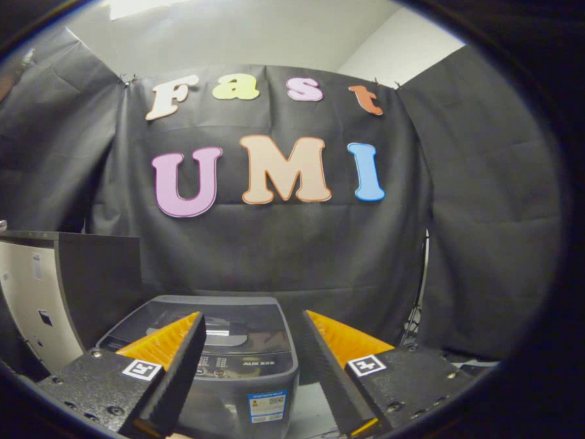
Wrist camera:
Question: Let me know the depth of the spot at (377, 150). Round it.
Answer: Approx. 89 cm.

Question: How far does the spot at (160, 145) lie from the point of view of this shot? Round it.
Answer: Approx. 74 cm.

Question: How far off is the spot at (101, 178) from whoever took this picture? Round it.
Answer: Approx. 64 cm.

